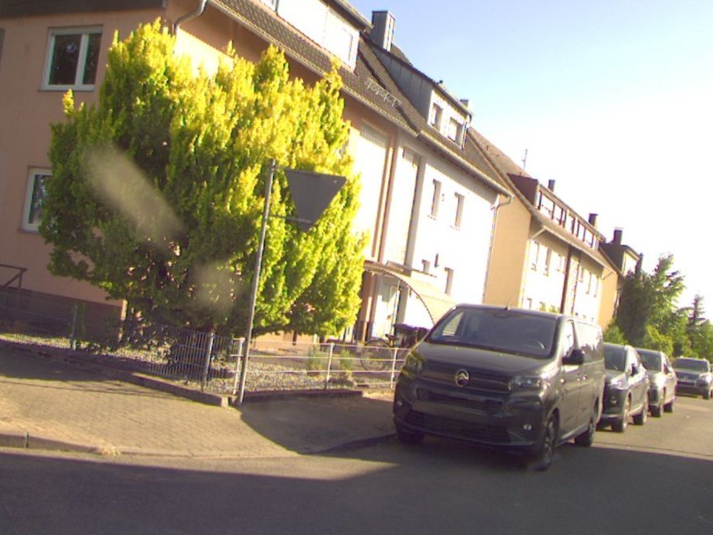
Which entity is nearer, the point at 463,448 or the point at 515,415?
the point at 515,415

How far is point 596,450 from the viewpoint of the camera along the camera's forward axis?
40.4 feet

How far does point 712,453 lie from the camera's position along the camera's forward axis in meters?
14.6

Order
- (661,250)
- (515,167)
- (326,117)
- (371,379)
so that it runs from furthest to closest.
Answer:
(661,250)
(515,167)
(371,379)
(326,117)

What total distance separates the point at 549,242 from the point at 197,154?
3536 centimetres

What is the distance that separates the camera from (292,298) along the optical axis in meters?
11.3

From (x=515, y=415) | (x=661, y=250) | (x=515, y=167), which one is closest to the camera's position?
(x=515, y=415)

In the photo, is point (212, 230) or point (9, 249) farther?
point (9, 249)

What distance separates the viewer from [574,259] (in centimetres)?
4945

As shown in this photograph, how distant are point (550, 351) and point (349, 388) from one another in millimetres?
5218

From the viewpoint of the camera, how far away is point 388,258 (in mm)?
25583

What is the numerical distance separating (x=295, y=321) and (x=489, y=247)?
23.3 metres

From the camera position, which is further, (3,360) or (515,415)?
(3,360)

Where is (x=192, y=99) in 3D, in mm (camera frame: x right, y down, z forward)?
(-2215, -2180, 11050)

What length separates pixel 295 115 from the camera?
1187 cm

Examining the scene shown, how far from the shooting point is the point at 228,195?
1059cm

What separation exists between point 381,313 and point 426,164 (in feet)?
17.2

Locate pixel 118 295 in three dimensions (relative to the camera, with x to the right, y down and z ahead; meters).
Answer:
(-3.78, 0.42, 12.79)

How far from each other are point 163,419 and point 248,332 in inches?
155

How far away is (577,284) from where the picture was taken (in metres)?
50.5

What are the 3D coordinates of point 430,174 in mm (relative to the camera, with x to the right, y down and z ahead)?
(2436, -2975, 27810)

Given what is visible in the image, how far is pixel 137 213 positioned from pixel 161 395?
256cm

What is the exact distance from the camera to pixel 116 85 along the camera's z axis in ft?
37.9
